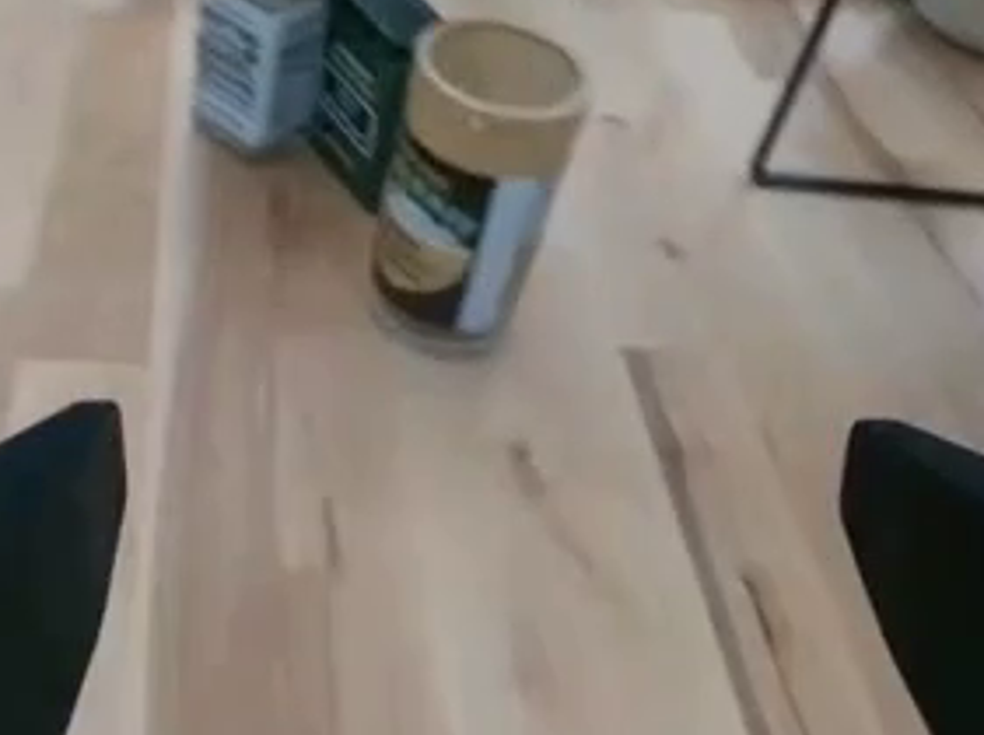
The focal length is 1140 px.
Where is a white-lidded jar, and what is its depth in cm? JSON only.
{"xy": [264, 1], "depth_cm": 43.9}
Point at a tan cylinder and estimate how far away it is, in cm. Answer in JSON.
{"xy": [499, 82], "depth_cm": 38.4}
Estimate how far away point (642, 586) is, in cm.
36.4
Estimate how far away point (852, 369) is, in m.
0.457
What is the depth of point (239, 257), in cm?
44.5
